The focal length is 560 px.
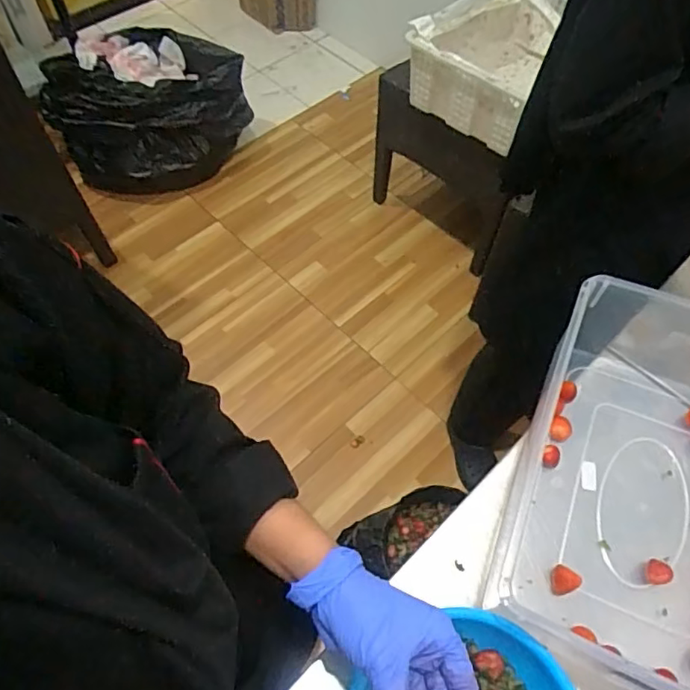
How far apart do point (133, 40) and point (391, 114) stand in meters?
0.805

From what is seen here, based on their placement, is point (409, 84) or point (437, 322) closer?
point (409, 84)

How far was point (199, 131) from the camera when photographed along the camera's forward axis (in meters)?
1.648

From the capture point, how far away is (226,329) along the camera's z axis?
1.585m

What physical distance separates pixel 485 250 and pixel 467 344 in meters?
0.286

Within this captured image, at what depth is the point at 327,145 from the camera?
194.7cm

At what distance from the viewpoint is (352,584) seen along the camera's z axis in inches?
13.79

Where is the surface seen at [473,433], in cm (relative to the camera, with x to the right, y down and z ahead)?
(31.6, 21.8, 138.4)

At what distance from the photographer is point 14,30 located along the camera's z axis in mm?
1849

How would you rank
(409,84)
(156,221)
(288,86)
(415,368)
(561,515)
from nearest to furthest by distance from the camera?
(561,515), (409,84), (415,368), (156,221), (288,86)

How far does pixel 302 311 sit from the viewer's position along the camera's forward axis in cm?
159.4

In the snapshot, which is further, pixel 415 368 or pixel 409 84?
pixel 415 368

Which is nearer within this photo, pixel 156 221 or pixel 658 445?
pixel 658 445

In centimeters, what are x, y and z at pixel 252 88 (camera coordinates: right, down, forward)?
(-34.1, -94.1, 206.1)

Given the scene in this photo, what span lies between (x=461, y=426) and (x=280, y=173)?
104.3 centimetres

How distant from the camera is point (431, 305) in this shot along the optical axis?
1626mm

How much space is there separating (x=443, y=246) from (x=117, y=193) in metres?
0.999

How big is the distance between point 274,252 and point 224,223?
223 millimetres

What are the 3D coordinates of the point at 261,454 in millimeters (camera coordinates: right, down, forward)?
(-62, 81, 415)

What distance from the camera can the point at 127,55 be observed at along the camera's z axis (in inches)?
63.92

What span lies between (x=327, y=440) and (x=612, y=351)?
0.844 m

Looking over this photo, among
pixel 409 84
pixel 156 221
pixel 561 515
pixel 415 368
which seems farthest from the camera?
pixel 156 221

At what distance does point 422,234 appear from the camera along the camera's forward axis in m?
1.703
